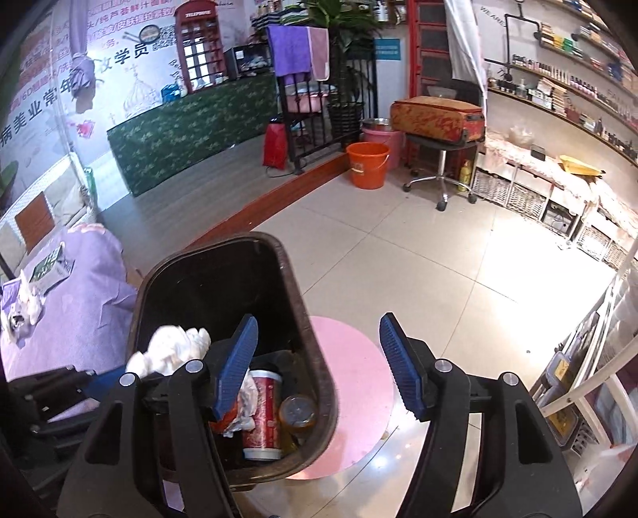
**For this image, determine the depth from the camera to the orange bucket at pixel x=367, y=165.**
Looks like 145.1 centimetres.

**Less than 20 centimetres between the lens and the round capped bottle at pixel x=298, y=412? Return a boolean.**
false

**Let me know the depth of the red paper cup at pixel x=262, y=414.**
Looks like 33.8 centimetres.

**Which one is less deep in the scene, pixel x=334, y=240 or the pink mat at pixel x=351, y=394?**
The pink mat at pixel x=351, y=394 sits closer.

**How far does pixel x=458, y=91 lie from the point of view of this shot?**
It's roughly 110.0 centimetres from the lens.

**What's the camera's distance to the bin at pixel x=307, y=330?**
The depth is 20.9 centimetres.

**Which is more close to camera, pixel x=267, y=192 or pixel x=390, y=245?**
That would be pixel x=390, y=245.

